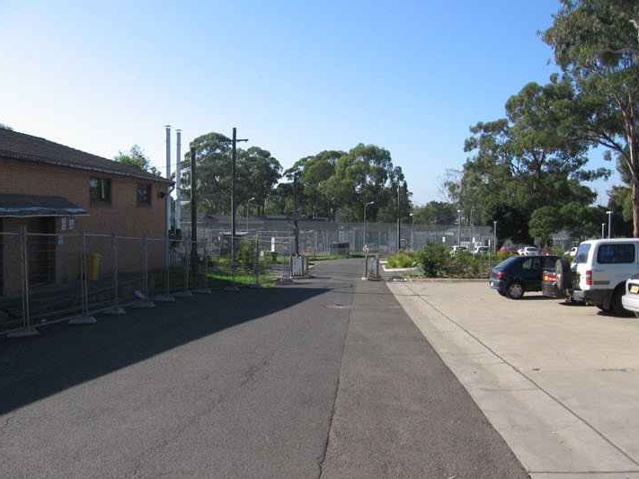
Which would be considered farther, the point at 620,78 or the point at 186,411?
the point at 620,78

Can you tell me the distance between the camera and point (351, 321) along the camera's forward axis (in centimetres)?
1264

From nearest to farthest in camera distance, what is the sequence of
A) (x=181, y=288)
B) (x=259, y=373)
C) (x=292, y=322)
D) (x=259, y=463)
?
(x=259, y=463)
(x=259, y=373)
(x=292, y=322)
(x=181, y=288)

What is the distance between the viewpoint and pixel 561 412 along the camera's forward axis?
562cm

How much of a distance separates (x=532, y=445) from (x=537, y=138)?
123 feet

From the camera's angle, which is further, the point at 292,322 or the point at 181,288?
the point at 181,288

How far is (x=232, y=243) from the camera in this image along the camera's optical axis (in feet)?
68.5

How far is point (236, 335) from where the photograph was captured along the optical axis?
10.1 m

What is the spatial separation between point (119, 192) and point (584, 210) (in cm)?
5130

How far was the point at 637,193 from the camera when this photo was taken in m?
34.4

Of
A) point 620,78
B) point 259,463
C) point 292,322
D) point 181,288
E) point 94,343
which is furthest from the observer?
point 620,78

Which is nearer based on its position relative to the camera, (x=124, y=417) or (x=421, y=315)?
(x=124, y=417)

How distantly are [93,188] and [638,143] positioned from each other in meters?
35.6

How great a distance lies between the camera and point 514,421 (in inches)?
214

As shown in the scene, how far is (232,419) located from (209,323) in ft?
21.1

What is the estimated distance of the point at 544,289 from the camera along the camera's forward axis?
16005 millimetres

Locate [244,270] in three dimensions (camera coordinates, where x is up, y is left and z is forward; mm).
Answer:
(-1630, 3973, 27211)

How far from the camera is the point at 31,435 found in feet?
15.6

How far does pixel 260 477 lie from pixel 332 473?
0.59 meters

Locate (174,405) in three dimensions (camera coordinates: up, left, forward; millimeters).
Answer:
(-1847, 1608, 5677)

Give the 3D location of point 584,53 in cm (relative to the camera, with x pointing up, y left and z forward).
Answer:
(974, -1388, 2681)

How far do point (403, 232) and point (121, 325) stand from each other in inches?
2268

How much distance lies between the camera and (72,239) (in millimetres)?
17672
